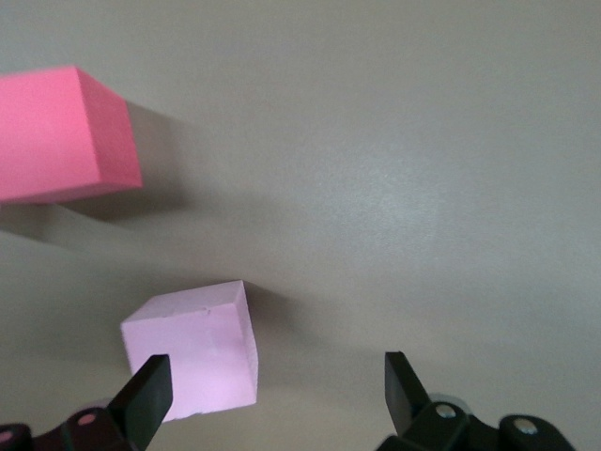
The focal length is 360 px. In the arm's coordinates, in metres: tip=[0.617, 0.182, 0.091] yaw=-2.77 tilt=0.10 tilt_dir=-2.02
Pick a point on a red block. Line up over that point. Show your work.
Red block: at (62, 132)
Going straight down, the gripper lands at: (276, 304)
Offset right in the picture ≈ -0.108 m
Offset up in the picture ≈ 0.109 m
Picture right, in the arm's axes = (cos(yaw), sin(yaw)) = (cos(-2.77), sin(-2.77)) = (-0.932, -0.363)
Picture up, in the arm's axes = (-sin(yaw), cos(yaw)) = (0.363, -0.932)
Move = offset right × picture right + offset up × picture up = -0.108 × (-0.932, -0.363) + 0.109 × (0.363, -0.932) = (0.140, -0.062) m
Goal = tip + move = (0.617, 0.182) + (0.140, -0.062) = (0.757, 0.120) m
Length of the move = √(0.140² + (-0.062)²) = 0.153 m
Already lined up (within 0.02 m)? 0.153 ≥ 0.02, so no
